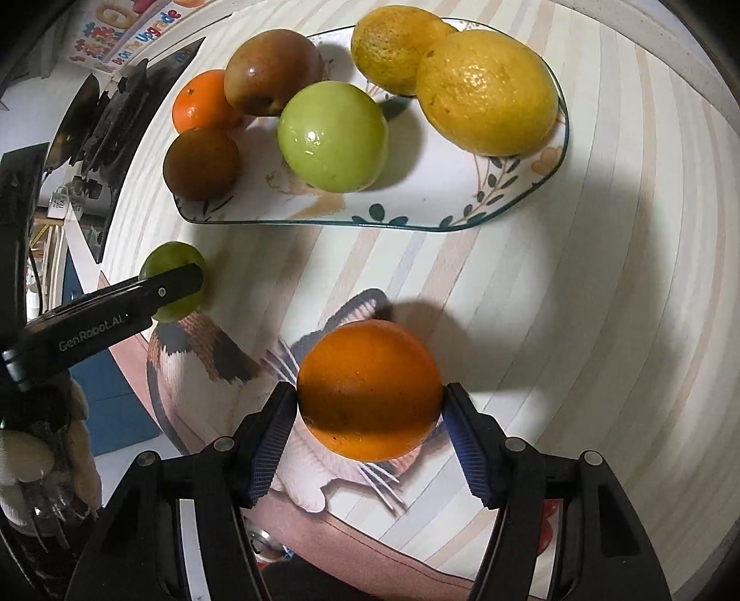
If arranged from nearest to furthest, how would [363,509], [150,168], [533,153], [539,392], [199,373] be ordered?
[533,153] < [539,392] < [363,509] < [199,373] < [150,168]

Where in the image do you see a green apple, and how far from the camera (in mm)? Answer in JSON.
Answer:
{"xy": [331, 137], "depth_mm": 100}

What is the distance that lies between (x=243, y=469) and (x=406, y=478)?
0.11m

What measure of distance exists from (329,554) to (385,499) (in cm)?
8.8

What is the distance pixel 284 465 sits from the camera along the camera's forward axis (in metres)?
0.17

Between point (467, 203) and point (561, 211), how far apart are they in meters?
0.06

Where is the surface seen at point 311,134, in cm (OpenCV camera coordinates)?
(-2.4, -7.5, 10.1)

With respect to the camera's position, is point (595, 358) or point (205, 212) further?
point (205, 212)

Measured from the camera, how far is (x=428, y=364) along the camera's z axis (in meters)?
0.10

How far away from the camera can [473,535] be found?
131mm

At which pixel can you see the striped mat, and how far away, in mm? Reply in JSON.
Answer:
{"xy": [601, 277], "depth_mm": 110}

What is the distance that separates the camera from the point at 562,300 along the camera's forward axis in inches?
4.65

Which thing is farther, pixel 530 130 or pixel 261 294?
pixel 261 294

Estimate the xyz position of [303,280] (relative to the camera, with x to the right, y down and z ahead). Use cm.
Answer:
(-3.8, -2.0, 16.4)

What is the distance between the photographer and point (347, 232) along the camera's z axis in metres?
0.15

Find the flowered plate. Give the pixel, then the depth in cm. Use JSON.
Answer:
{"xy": [416, 208], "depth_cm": 12.2}

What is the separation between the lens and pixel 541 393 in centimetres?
12.2

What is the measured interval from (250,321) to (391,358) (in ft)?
0.39

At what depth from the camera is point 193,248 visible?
0.568 ft

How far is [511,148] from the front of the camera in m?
0.09
